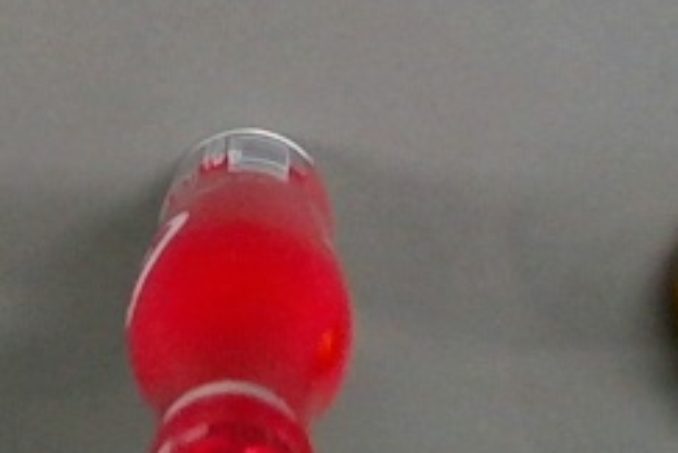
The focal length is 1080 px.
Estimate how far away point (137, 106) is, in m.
0.336
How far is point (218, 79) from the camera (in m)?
0.334
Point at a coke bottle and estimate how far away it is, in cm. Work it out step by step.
Location: (237, 323)
Opposite edges: (131, 357), (348, 357)
Span in the image = 348 − 131 = 217 px
True span ≈ 4.3 cm
Depth = focal length × true span ÷ span in the image = 1080 × 4.3 ÷ 217 = 21.4 cm
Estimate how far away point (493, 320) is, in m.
0.347
